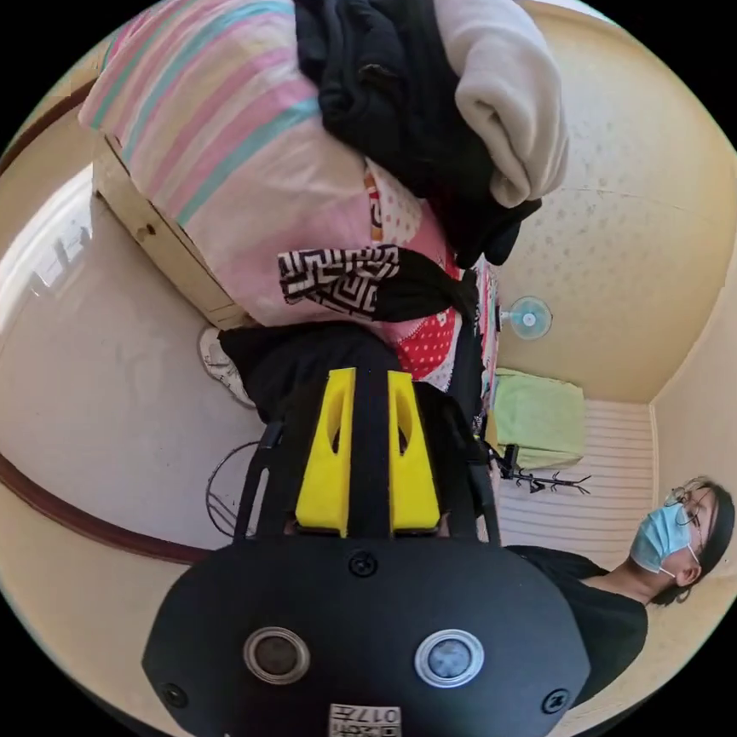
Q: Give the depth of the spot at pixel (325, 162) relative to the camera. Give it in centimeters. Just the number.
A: 18.4
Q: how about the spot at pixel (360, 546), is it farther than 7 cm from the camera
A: no
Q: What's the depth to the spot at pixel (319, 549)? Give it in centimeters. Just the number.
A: 4.6
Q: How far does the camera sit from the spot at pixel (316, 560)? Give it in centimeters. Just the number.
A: 4.4
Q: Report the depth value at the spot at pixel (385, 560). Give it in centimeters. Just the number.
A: 4.4
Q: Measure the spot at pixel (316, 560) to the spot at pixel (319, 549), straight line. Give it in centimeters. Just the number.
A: 0.3
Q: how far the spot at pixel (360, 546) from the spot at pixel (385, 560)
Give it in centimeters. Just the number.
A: 0.7
